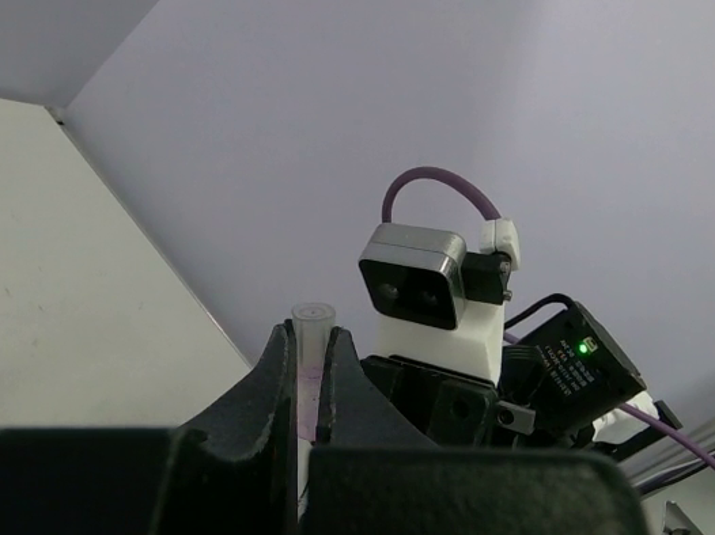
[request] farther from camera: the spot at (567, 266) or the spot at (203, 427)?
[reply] Farther: the spot at (567, 266)
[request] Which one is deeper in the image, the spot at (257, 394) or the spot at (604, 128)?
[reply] The spot at (604, 128) is the more distant one.
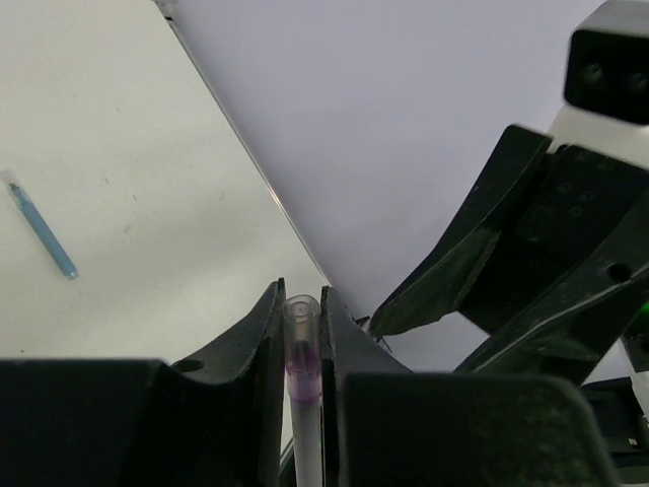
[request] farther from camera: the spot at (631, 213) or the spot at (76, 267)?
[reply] Farther: the spot at (76, 267)
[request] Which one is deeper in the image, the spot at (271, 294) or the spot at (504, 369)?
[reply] The spot at (504, 369) is the more distant one.
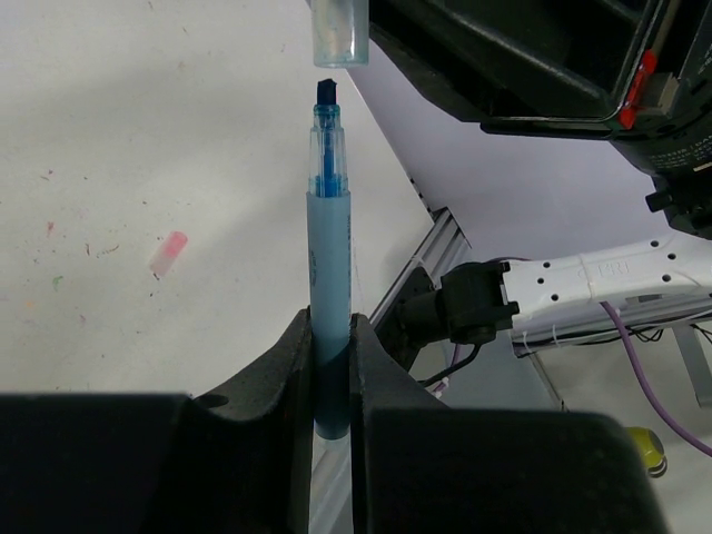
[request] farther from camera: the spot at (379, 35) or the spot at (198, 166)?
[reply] Farther: the spot at (198, 166)
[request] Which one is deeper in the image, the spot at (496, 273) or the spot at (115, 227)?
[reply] The spot at (496, 273) is the more distant one.
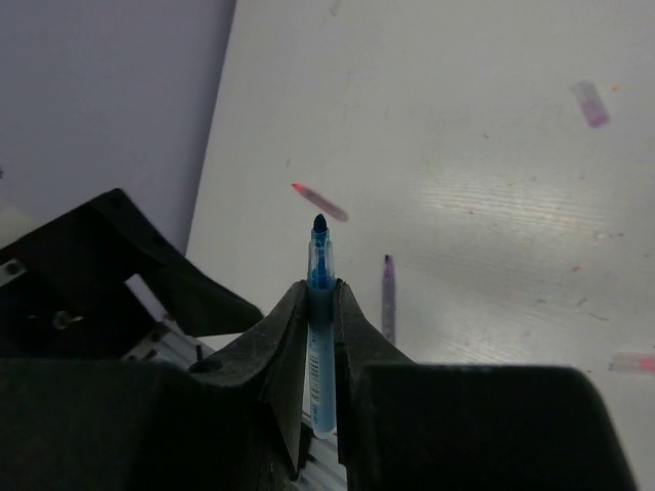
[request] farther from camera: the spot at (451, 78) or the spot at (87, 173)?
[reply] Farther: the spot at (87, 173)
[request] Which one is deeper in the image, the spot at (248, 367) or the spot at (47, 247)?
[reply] The spot at (47, 247) is the more distant one.
